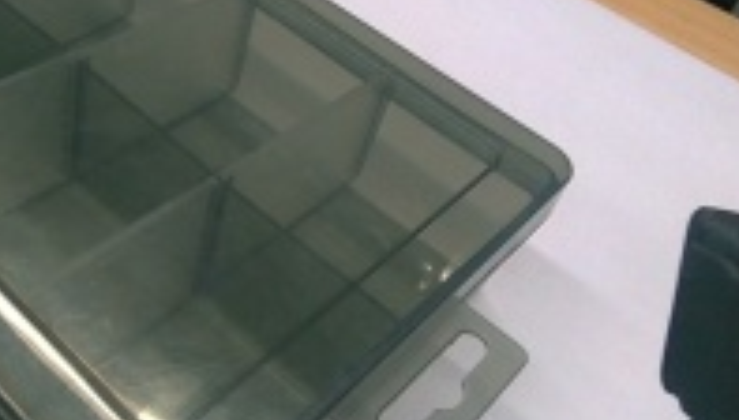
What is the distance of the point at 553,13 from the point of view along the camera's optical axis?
340mm

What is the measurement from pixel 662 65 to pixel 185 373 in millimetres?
260

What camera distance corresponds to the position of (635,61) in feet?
1.085

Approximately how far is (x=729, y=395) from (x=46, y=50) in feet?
0.519

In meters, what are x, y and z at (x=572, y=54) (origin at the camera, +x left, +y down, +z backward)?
(-0.074, -0.059, -0.323)

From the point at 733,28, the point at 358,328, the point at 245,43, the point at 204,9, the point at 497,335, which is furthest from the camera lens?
the point at 733,28

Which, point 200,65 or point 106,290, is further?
point 200,65

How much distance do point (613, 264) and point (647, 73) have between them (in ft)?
0.356

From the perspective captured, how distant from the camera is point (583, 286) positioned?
23.9 cm

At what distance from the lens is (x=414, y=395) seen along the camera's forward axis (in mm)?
196

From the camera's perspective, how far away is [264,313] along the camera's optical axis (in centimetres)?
14.6

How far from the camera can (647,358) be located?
0.228m

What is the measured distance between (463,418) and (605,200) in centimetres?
13.2

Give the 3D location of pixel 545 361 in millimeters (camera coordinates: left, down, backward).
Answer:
(-43, 38, -216)

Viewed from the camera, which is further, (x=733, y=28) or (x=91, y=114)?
(x=733, y=28)

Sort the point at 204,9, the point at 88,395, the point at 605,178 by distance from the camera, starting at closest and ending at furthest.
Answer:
the point at 88,395
the point at 204,9
the point at 605,178

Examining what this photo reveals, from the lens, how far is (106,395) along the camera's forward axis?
123 millimetres

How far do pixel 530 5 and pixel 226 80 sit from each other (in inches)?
6.02

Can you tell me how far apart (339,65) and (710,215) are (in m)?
0.138

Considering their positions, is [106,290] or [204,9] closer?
[106,290]

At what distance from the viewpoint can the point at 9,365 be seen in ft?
0.396

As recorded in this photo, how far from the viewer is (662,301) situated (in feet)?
0.798

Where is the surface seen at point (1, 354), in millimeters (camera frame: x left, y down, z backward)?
(58, 23, -122)
